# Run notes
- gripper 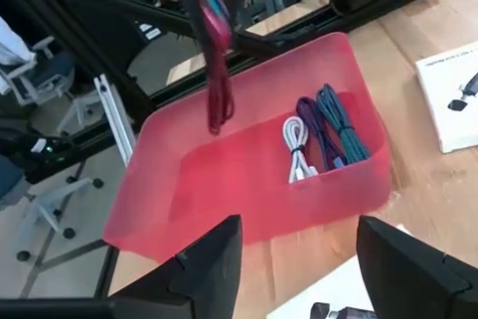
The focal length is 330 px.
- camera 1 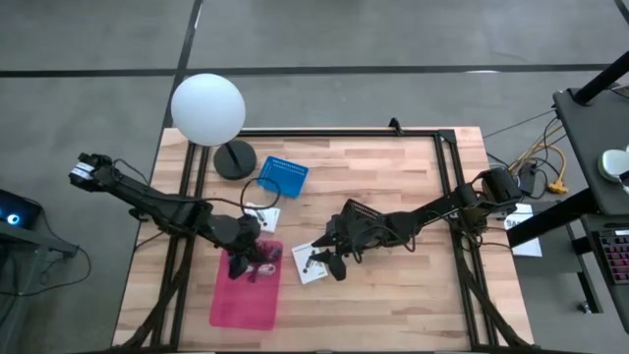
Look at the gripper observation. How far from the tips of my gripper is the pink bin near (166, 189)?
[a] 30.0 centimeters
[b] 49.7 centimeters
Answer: a
